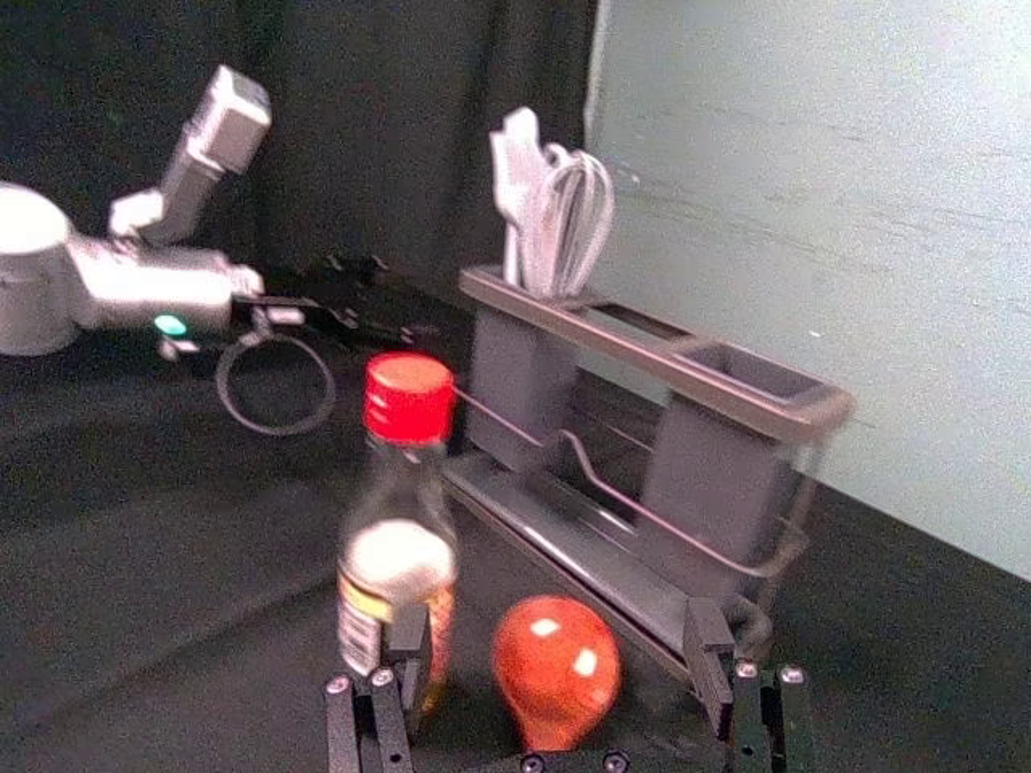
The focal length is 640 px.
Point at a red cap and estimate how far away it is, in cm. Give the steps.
Pixel: (409, 390)
Edge pixels: (366, 396), (453, 400)
Size in the image = √((453 - 366)² + (400 - 396)²) = 87 px
Actual size ≈ 3.1 cm
Distance from the camera = focal length · actual size / size in the image = 640 · 3.1 / 87 = 22.8 cm
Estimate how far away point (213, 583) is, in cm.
35.5
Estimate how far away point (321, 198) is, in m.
0.883
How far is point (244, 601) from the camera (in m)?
0.346
